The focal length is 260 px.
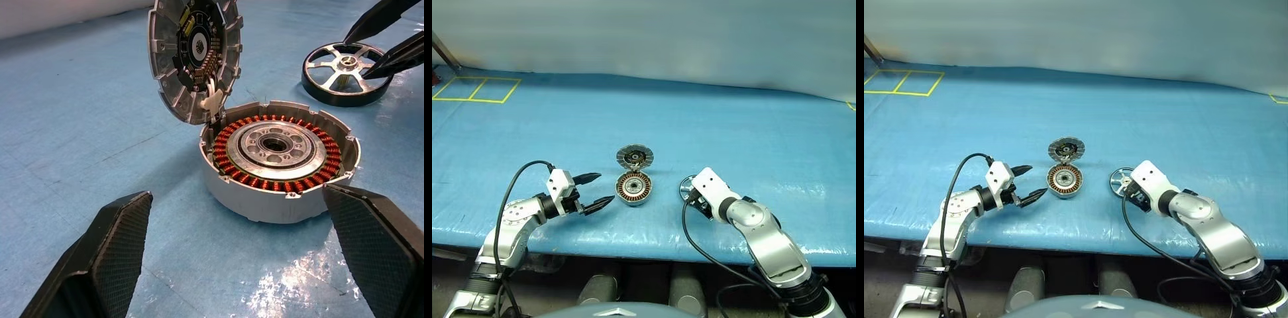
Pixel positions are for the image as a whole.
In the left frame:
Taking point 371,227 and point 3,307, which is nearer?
point 371,227

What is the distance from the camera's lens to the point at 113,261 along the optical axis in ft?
0.231

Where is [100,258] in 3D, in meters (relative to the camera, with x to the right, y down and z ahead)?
(-0.028, 0.024, 0.064)

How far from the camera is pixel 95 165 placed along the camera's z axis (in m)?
0.189

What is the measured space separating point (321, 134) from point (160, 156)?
0.112 m

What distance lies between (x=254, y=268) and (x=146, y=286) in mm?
52

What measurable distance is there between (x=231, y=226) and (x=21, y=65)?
367 millimetres

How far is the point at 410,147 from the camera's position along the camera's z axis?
0.195 metres

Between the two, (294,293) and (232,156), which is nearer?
(294,293)

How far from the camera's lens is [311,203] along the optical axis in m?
0.127

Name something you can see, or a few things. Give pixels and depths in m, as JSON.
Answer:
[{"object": "housing", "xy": [281, 159], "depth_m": 0.147}, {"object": "rotor", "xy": [344, 65], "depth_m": 0.254}, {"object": "lid", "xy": [193, 56], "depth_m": 0.146}]

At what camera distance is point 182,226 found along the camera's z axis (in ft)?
0.485

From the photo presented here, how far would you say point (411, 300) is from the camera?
6.1 centimetres

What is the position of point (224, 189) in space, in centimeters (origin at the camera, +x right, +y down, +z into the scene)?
(0.6, 1.4, 13.6)

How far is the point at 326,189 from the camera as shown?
0.106 metres

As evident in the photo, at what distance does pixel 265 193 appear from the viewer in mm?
122

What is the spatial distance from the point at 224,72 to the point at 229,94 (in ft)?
0.050

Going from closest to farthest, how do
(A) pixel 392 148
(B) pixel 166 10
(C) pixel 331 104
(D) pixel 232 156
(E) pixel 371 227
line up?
(E) pixel 371 227 → (B) pixel 166 10 → (D) pixel 232 156 → (A) pixel 392 148 → (C) pixel 331 104
